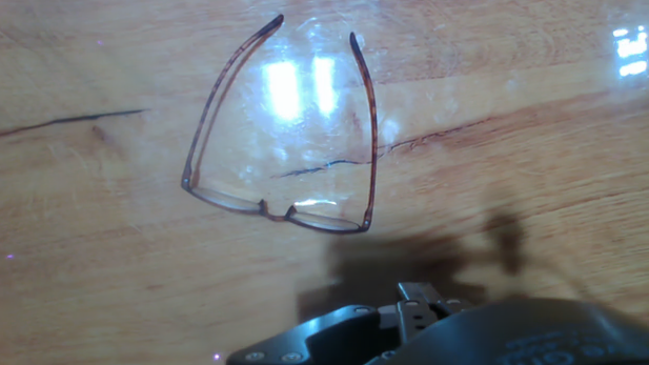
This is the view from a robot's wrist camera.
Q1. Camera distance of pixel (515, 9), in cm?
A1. 34 centimetres

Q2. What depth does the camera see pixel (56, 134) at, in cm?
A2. 35 centimetres

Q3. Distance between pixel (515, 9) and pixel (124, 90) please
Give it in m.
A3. 0.29 metres

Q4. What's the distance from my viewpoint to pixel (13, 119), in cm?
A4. 35 centimetres

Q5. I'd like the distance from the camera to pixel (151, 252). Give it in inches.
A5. 14 inches

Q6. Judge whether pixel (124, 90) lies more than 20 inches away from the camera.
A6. Nope

